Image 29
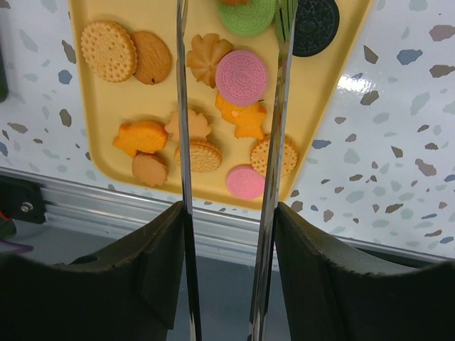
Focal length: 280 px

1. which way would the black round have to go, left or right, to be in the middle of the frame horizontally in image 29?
left
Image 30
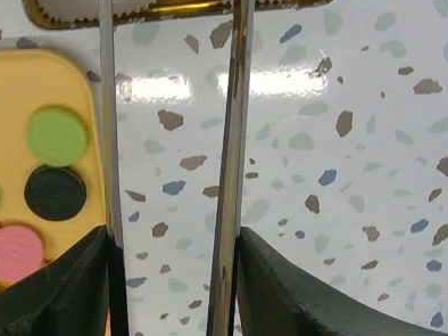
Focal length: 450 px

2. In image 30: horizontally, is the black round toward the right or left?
left
